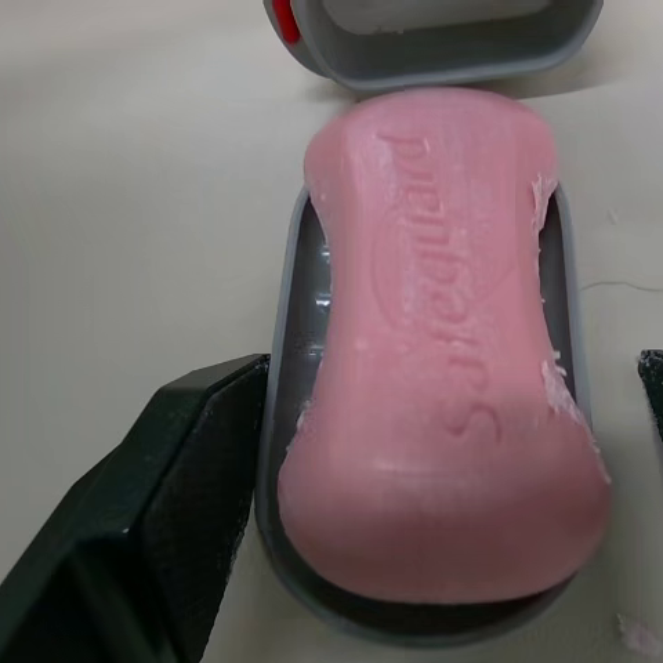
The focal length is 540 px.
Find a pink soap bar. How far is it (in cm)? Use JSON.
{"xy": [439, 359], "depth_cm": 7.2}
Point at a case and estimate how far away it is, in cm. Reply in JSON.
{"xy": [565, 276], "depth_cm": 10.2}
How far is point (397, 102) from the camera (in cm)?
9.4
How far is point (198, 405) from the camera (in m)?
0.071
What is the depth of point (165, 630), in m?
0.061
